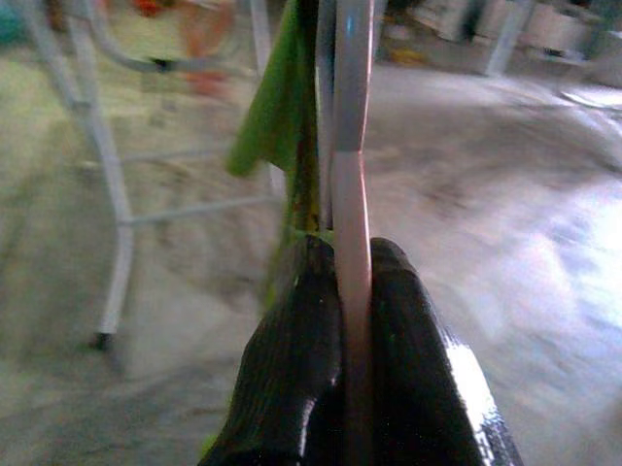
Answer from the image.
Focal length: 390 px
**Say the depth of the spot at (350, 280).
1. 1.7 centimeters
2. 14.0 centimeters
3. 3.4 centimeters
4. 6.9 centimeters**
4. 6.9 centimeters

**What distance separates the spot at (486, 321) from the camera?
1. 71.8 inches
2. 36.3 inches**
2. 36.3 inches

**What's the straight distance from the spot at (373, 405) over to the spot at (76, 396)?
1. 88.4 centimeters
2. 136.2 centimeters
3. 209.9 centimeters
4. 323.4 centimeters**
1. 88.4 centimeters

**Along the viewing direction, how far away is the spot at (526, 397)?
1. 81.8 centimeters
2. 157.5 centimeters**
1. 81.8 centimeters

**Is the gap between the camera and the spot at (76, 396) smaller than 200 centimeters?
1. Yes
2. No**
1. Yes

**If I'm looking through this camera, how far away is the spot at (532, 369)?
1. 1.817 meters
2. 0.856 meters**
2. 0.856 meters

